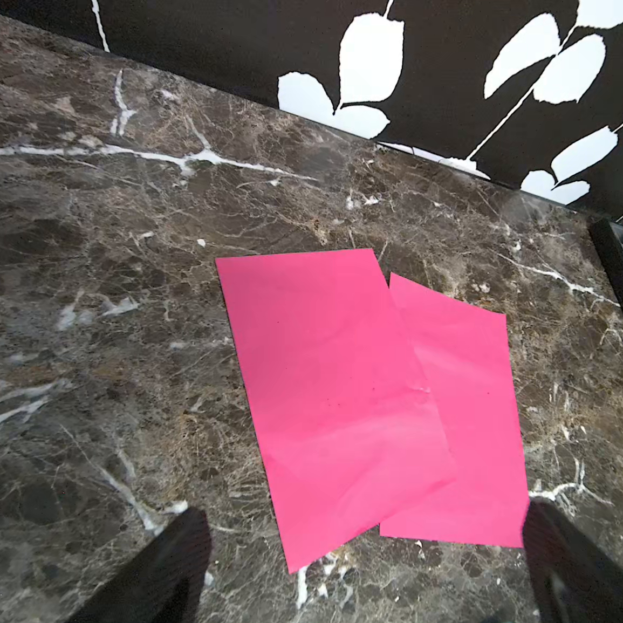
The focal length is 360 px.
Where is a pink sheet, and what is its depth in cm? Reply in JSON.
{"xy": [474, 511], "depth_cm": 29.4}
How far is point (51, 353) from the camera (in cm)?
21.3
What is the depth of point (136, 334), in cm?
23.7
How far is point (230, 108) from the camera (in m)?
0.353
